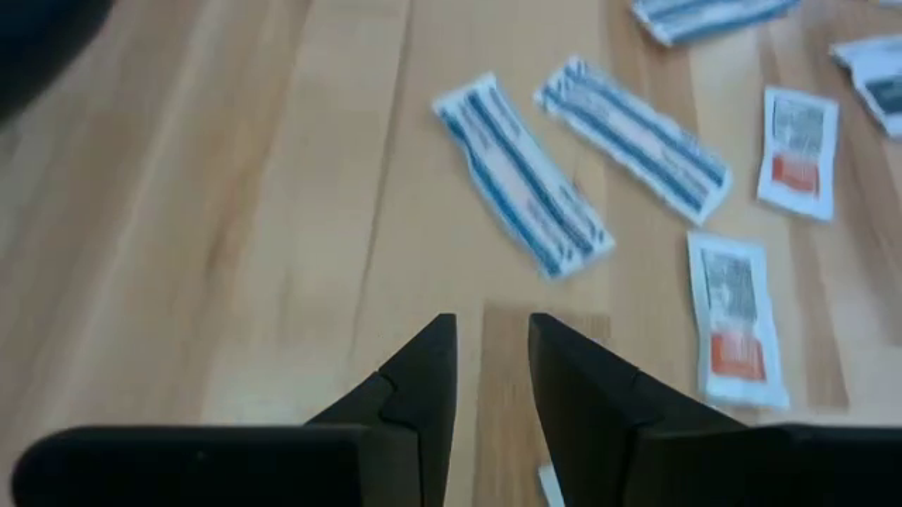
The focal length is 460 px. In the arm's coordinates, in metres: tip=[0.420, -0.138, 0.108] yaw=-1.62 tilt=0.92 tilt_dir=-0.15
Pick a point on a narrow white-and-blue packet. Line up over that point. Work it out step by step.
Narrow white-and-blue packet: pixel (581, 96)
Going straight down, the gripper lands at: (466, 397)
Error right in the image ≈ 0.050 m
Error up in the image ≈ 0.127 m
Image right, in the arm's axes = (cos(yaw), sin(yaw)) = (cos(-1.62), sin(-1.62)) = (-0.049, -0.999)
Image up, in the arm's axes = (-sin(yaw), cos(yaw)) = (0.999, -0.049)
Move = error right × image right + error up × image up = 0.050 × (-0.049, -0.999) + 0.127 × (0.999, -0.049) = (0.124, -0.056) m
Target = tip + move = (0.420, -0.138) + (0.124, -0.056) = (0.544, -0.194) m
Distance to move = √(0.124² + (-0.056)²) = 0.136 m
Already lined up (within 0.02 m)? 0.136 ≥ 0.02, so no
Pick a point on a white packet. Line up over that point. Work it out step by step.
White packet: pixel (740, 375)
Going straight down, the gripper lands at: (466, 397)
Error right in the image ≈ 0.101 m
Error up in the image ≈ 0.009 m
Image right, in the arm's axes = (cos(yaw), sin(yaw)) = (cos(-1.62), sin(-1.62)) = (-0.049, -0.999)
Image up, in the arm's axes = (-sin(yaw), cos(yaw)) = (0.999, -0.049)
Move = error right × image right + error up × image up = 0.101 × (-0.049, -0.999) + 0.009 × (0.999, -0.049) = (0.004, -0.101) m
Target = tip + move = (0.420, -0.138) + (0.004, -0.101) = (0.424, -0.239) m
Distance to move = √(0.004² + (-0.101)²) = 0.101 m
Already lined up (within 0.02 m)? 0.101 ≥ 0.02, so no
